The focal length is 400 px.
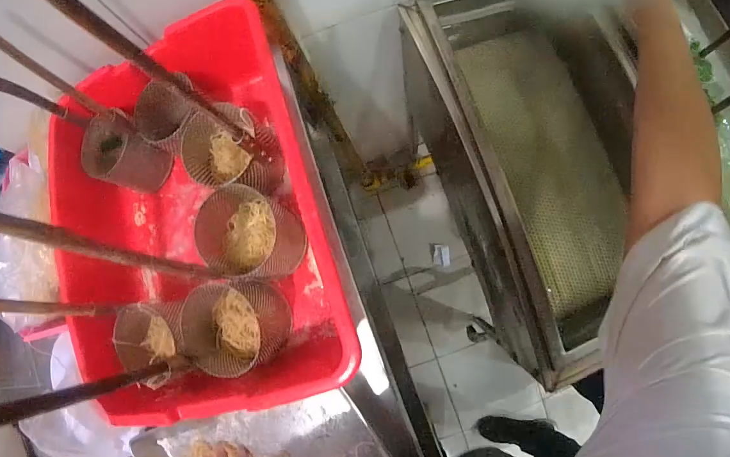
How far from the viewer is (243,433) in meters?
0.477

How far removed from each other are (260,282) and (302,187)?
0.600 ft

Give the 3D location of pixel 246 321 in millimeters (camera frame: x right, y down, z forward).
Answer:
(-139, 112, 443)

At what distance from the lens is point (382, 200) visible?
128.1 cm

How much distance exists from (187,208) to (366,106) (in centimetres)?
54.0

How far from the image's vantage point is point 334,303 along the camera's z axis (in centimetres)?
33.1

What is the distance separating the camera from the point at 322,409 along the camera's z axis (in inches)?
18.53

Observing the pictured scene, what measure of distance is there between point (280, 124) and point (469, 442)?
4.105 feet

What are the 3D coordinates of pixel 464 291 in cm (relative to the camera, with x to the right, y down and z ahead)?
(32.9, 21.3, 128.1)

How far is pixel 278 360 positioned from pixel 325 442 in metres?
0.127

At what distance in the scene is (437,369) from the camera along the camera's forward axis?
4.070ft

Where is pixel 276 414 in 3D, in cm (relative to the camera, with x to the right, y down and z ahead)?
(-11.8, 24.9, 47.6)

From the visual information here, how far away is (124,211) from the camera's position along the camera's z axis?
536 mm

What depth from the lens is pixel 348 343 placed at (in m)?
0.329

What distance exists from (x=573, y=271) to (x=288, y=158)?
0.482 m

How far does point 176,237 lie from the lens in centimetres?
51.9

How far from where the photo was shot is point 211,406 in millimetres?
348
